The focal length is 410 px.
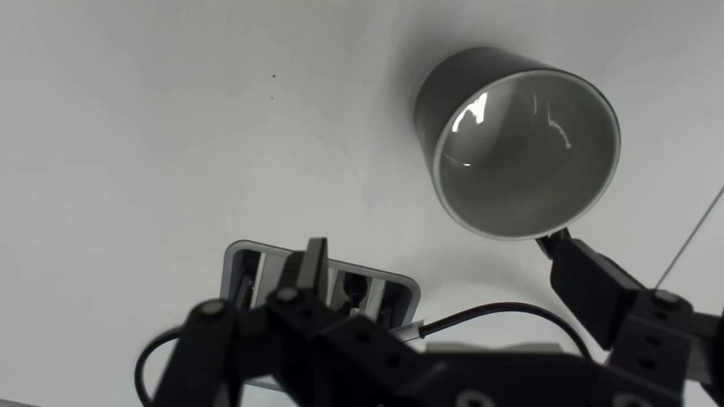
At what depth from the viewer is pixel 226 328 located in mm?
100

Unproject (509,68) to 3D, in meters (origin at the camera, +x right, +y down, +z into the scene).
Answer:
(0.063, -0.059, 0.178)

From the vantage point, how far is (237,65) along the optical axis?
267mm

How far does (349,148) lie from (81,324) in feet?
0.957

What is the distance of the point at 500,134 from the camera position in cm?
26.7

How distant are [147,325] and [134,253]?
2.85 inches

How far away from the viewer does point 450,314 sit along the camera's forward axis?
341 mm

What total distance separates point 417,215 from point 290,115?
0.116m

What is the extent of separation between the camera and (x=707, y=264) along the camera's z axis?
311 millimetres

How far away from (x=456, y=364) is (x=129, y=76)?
0.282 meters

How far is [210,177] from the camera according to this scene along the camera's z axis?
0.992 ft

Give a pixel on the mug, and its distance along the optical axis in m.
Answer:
(520, 152), 0.256 m

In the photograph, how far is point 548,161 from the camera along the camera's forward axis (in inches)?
8.97

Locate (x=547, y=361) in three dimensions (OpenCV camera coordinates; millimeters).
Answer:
(42, 36, 94)

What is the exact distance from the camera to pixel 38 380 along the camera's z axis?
398 millimetres

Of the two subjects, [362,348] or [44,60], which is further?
[44,60]

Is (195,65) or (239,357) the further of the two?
(195,65)

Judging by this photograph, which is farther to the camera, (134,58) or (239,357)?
(134,58)
